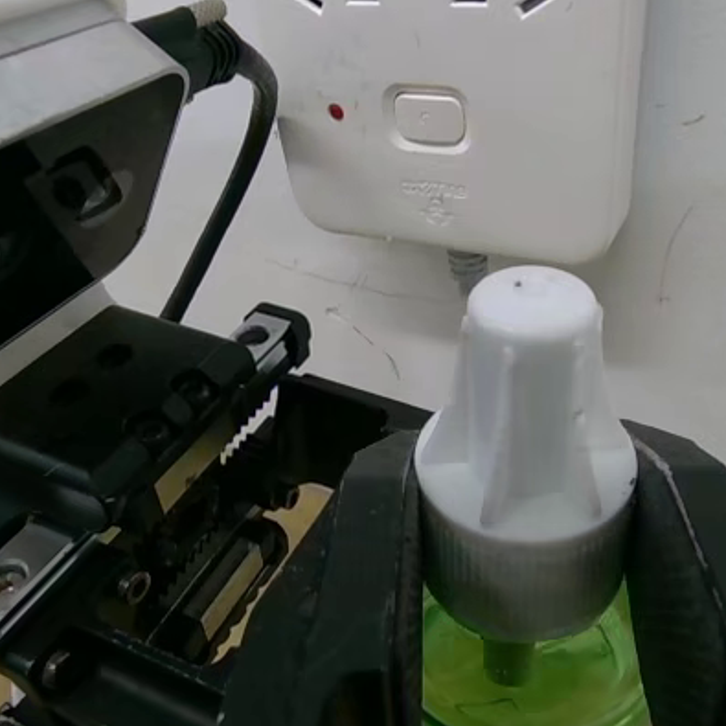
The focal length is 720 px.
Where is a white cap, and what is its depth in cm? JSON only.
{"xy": [524, 465], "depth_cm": 7.6}
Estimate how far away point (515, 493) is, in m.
0.076
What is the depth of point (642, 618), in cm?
8.2
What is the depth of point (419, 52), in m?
0.169
